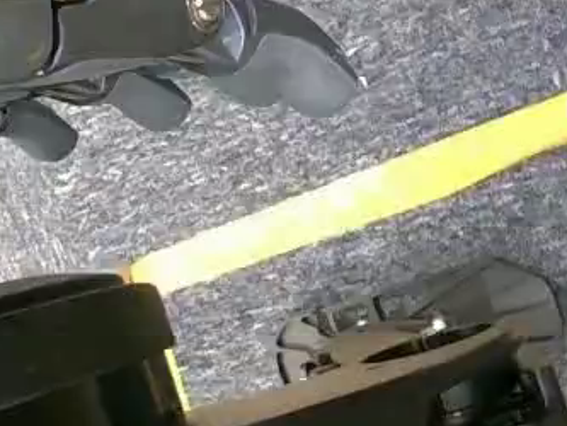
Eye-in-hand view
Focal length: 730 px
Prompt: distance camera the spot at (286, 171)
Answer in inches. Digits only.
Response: 25.9

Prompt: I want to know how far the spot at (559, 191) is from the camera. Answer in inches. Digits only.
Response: 22.6

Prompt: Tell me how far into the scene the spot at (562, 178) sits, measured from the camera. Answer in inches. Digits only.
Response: 22.6

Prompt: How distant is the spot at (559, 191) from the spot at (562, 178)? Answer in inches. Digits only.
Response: 0.4

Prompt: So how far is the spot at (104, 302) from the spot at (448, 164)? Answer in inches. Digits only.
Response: 19.5

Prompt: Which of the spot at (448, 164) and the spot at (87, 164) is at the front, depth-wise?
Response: spot at (448, 164)

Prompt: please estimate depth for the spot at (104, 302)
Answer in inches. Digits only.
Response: 5.5

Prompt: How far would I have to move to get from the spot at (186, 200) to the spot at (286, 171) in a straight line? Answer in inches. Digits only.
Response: 4.2

